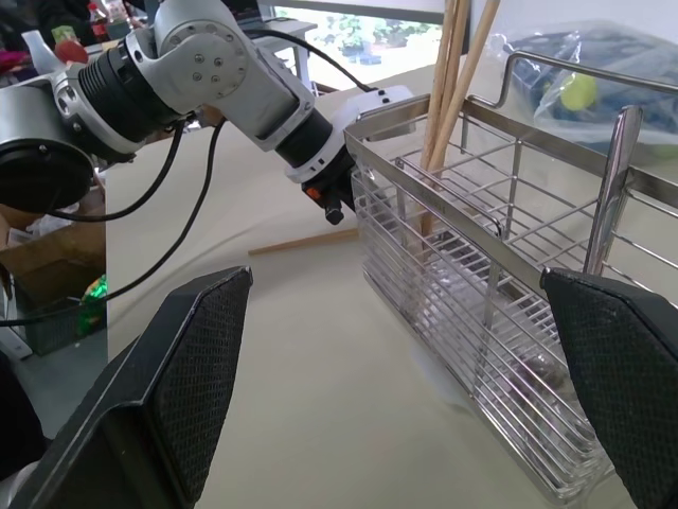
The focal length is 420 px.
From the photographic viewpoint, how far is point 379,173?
23.3cm

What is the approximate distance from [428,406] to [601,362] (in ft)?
0.649

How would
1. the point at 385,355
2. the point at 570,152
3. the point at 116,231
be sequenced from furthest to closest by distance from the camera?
the point at 116,231 → the point at 385,355 → the point at 570,152

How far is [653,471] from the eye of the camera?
0.064 m

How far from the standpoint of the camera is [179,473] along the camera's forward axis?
6.3 cm

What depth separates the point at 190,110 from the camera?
0.290 metres

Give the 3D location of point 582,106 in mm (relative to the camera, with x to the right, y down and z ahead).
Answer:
(259, -154, 432)

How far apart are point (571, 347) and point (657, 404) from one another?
0.025m

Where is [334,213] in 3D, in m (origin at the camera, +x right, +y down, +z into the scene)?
(0.000, -0.035, 0.360)

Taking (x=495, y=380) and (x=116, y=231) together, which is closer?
(x=495, y=380)

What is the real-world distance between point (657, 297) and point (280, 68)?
284mm

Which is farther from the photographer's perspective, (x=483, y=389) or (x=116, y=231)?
(x=116, y=231)

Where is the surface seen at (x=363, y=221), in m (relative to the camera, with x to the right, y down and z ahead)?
(0.021, -0.023, 0.287)

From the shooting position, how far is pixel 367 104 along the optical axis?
32.0 cm

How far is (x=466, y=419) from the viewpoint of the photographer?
0.250 metres

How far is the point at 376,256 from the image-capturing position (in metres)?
0.297

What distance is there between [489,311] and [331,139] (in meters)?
0.196

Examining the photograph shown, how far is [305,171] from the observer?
0.334 meters

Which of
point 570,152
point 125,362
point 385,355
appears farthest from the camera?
point 385,355

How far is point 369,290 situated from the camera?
1.134 ft

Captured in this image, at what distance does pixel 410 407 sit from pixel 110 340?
9.68 inches

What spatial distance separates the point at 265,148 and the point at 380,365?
0.184 meters

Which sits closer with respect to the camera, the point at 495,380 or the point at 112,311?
the point at 495,380
